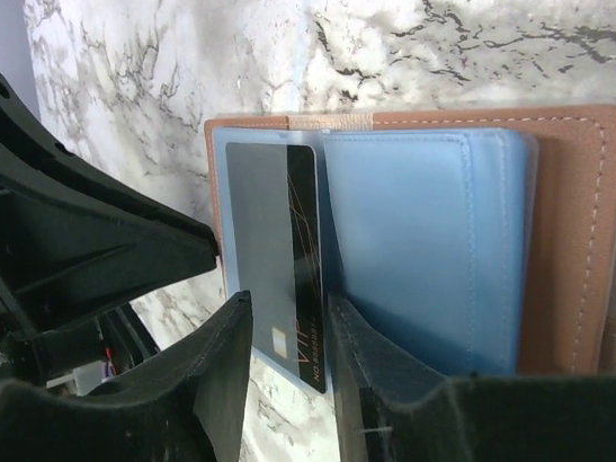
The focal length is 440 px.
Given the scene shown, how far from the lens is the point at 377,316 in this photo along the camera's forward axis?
12.5 centimetres

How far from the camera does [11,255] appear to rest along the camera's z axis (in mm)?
166

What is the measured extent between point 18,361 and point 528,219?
1.459 feet

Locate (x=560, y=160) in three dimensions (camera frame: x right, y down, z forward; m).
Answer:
(0.048, -0.014, 0.085)

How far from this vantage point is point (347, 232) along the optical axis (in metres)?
0.128

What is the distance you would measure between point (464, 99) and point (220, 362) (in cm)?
8.2

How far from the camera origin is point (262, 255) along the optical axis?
16.6 cm

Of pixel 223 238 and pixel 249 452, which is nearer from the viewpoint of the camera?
pixel 223 238

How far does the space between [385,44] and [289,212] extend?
5.8 centimetres

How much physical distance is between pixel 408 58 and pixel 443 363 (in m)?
0.077

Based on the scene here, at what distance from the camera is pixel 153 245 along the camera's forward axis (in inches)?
7.43

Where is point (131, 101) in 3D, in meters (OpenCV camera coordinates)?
(-0.112, -0.082, 0.281)

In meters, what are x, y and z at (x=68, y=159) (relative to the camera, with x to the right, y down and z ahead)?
(-0.107, -0.032, 0.195)

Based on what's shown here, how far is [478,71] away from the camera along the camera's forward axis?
0.100 meters

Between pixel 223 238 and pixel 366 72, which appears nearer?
pixel 366 72

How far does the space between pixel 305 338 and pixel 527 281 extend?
0.269ft

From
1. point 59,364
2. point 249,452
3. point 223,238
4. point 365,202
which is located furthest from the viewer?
point 59,364

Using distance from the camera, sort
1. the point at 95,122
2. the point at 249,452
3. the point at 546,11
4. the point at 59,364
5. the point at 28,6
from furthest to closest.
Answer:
the point at 28,6 → the point at 59,364 → the point at 95,122 → the point at 249,452 → the point at 546,11

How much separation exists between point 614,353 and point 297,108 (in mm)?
114

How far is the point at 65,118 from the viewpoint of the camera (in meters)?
0.443

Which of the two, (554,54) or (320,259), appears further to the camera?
(320,259)

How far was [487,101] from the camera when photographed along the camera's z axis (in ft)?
0.327

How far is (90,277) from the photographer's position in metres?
0.180
